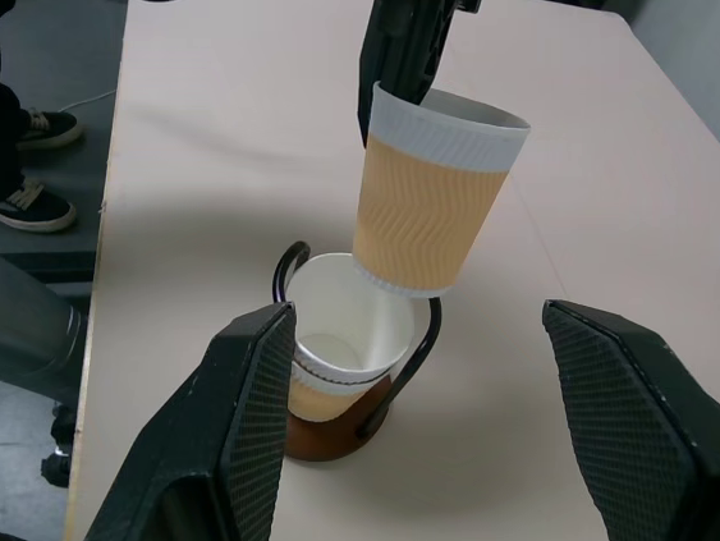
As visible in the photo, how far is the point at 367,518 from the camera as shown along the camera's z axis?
1.038 feet

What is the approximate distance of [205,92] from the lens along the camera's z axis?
1.610 feet

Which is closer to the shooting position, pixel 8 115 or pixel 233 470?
pixel 233 470

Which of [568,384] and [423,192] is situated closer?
[568,384]

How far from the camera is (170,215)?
0.404 meters

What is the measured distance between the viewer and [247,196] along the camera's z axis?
0.433 meters

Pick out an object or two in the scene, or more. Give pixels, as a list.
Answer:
- top seated cup (349, 329)

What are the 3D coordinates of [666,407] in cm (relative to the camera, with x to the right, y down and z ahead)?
(4.0, 1.8, 6.5)

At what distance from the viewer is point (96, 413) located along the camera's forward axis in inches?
12.26

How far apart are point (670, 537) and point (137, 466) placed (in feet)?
0.220

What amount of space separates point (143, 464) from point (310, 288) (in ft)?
0.771

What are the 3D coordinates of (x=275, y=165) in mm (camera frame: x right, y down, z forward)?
(-77, -96, 461)

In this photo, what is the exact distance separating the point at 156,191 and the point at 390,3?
0.278 metres

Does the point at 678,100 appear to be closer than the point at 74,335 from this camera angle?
No

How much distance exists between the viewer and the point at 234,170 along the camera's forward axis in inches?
17.58

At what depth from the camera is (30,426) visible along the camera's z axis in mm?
938

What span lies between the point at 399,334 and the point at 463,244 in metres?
0.076

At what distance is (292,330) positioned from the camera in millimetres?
101
